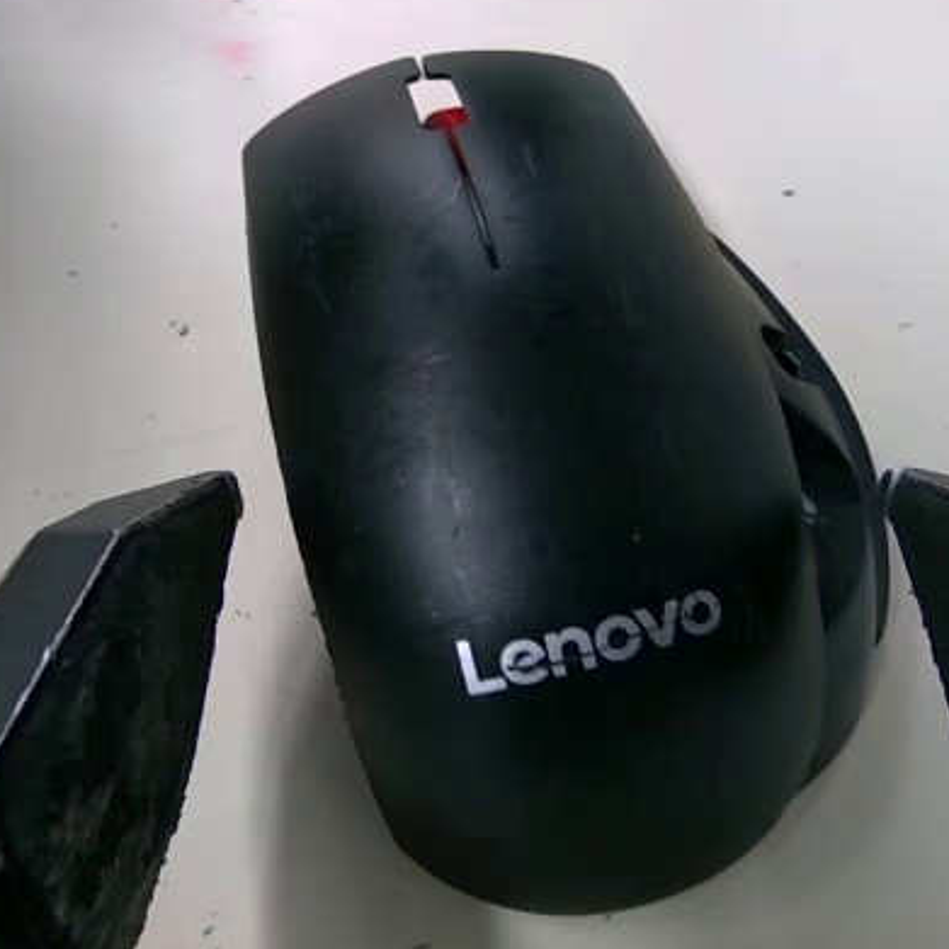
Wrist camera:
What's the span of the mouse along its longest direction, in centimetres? Maybe 11.2 centimetres.
